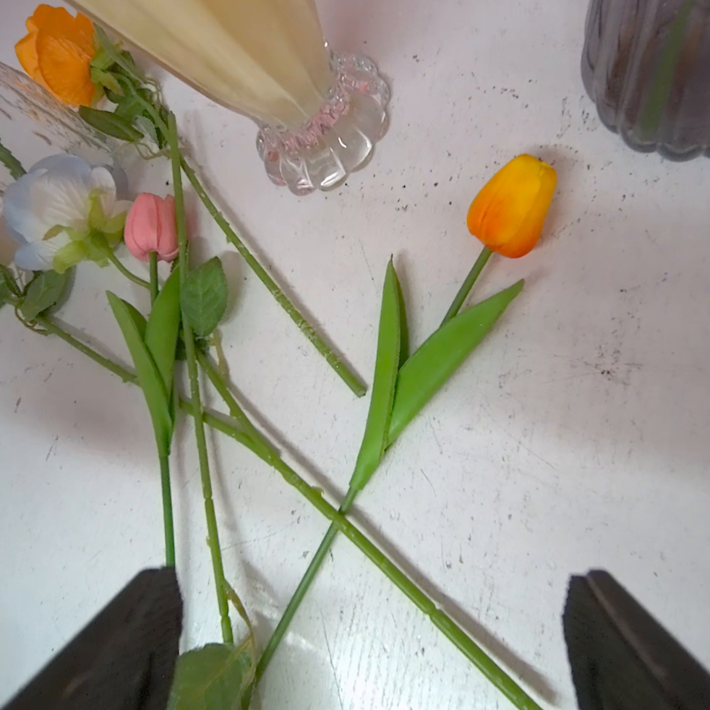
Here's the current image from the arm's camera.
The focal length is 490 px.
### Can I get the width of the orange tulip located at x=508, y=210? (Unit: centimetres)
3.3 cm.

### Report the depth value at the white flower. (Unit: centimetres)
32.4 cm.

